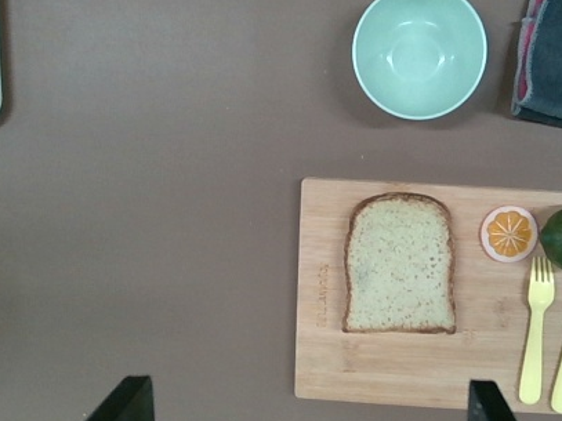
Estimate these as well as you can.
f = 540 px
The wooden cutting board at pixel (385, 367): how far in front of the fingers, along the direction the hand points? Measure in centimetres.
38.4

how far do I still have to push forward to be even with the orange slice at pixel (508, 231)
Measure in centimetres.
36.7

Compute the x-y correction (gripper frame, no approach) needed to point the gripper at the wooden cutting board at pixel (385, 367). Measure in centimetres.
5.1 to the right, then 16.6 down

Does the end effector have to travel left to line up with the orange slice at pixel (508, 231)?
no

